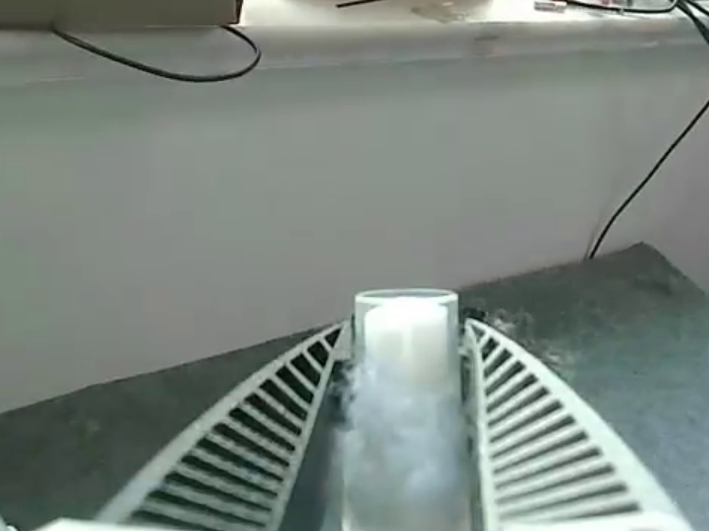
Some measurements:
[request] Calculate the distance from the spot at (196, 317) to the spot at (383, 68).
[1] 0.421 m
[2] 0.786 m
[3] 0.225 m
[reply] 3
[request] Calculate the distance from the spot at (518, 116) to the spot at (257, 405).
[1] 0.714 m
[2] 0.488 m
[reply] 2
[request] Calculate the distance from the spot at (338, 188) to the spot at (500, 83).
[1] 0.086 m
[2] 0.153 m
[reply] 2
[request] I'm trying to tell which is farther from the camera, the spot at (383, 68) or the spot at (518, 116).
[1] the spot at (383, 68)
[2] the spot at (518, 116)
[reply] 2
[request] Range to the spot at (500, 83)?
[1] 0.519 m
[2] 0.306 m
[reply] 1
